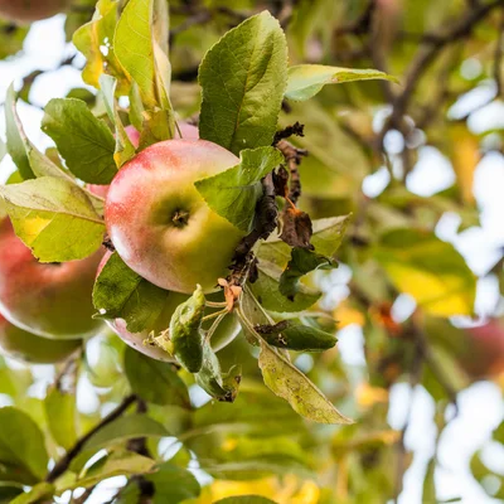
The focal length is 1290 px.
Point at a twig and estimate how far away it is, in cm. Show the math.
Position in the image: (87, 437)
Edges: (45, 480), (135, 395)
Size in pixels = sqrt((135 - 45)**2 + (480 - 395)**2) = 124 px
Physical size ~ 7.2 cm
Depth = focal length * physical size / size in pixels = 1290 * 7.2 / 124 = 74.9 cm
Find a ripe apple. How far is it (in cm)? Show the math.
Position in the image: (171, 216)
Edges: (160, 143), (185, 292)
Size in pixels = sqrt((185 - 160)**2 + (292 - 143)**2) = 151 px
Physical size ~ 6.3 cm
Depth = focal length * physical size / size in pixels = 1290 * 6.3 / 151 = 53.8 cm
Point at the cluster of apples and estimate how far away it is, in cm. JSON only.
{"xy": [141, 242], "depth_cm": 53.5}
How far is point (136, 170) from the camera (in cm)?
54.3
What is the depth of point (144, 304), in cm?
56.4
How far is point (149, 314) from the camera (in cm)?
56.3
